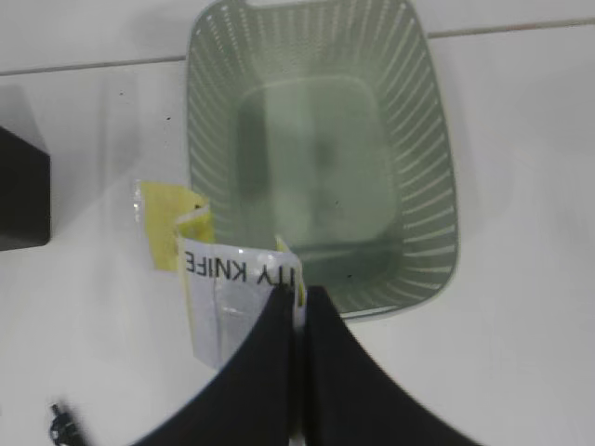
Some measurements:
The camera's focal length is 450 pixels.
Prompt: What's the front-to-back distance from the spot at column 442, row 229 to the spot at column 475, row 71, relative to the camera (cm)? A rough figure will do. Leave out the unit.
Response: 10

Prompt: Which is farther away in this picture, the spot at column 248, row 342 or the spot at column 244, row 243?
Response: spot at column 244, row 243

Prompt: What is the depth value of the spot at column 385, row 216 (cm)? A rough figure will do. Leave out the unit.
Response: 35

